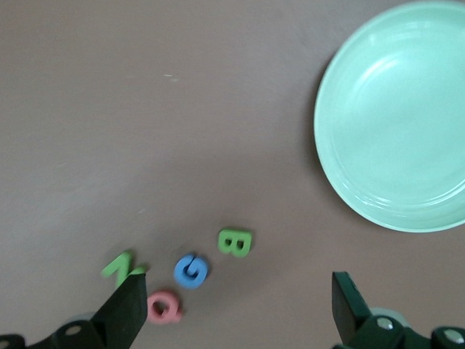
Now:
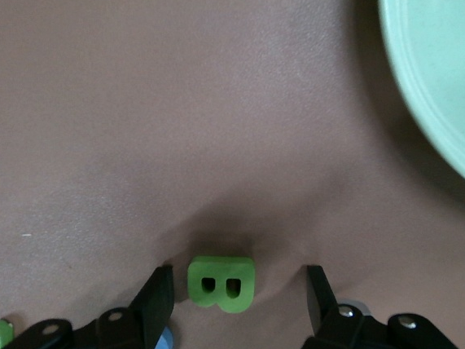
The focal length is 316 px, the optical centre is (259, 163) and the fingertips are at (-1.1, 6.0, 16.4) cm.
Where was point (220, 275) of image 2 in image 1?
[234, 238]
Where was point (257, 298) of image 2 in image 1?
[251, 251]
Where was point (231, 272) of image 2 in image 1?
[239, 237]
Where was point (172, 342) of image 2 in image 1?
[207, 268]
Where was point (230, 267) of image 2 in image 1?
[239, 235]
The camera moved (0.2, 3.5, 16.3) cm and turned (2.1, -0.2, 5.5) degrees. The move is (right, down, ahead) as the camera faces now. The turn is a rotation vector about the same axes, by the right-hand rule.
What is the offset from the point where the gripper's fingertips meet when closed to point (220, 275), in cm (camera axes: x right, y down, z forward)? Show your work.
Match in image 1: (234, 238)
Lens distortion: small
Corrected for the turn = (234, 238) rotated by (-2.1, 0.2, -5.5) degrees = (243, 252)
Parallax in x = 243 - 220 = 23 px
Pixels from centre = 243 - 259 = -16 px
Depth = (focal length * move right - pixels from centre * move ahead) / parallax = (316 * 0.2 - (-16) * 16.3) / 23 = (63.2 - (-260.8)) / 23 = 324 / 23 = 14.1 cm
Right of the camera = (x - centre x) * depth / focal length = (220 - 259) * 14.1 / 316 = -1.7 cm
Down from the camera = (y - centre y) * depth / focal length = (275 - 163) * 14.1 / 316 = 5.0 cm
From the fingertips = (right, down, depth) - fingertips = (-1.7, 5.0, 14.1) - (-1.1, 6.0, 16.4) = (-0.6, -1.0, -2.3) cm
Between the fingers? maybe
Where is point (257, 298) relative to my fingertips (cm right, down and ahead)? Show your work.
Match in image 1: (251, 251)
Lens distortion: small
Corrected for the turn = (251, 251) rotated by (-2.1, 0.2, -5.5) degrees = (261, 264)
Parallax in y = 264 - 298 = -34 px
Pixels from centre = 264 - 163 = 101 px
Depth = (focal length * move down - pixels from centre * move ahead) / parallax = (316 * 3.5 - 101 * 16.3) / (-34) = (1106 - 1646.3) / (-34) = -540.3 / (-34) = 15.9 cm
Right of the camera = (x - centre x) * depth / focal length = (257 - 259) * 15.9 / 316 = -0.1 cm
Down from the camera = (y - centre y) * depth / focal length = (298 - 163) * 15.9 / 316 = 6.8 cm
From the fingertips = (right, down, depth) - fingertips = (-0.1, 6.8, 15.9) - (-1.1, 6.0, 16.4) = (1.0, 0.8, -0.5) cm
Between the fingers? yes
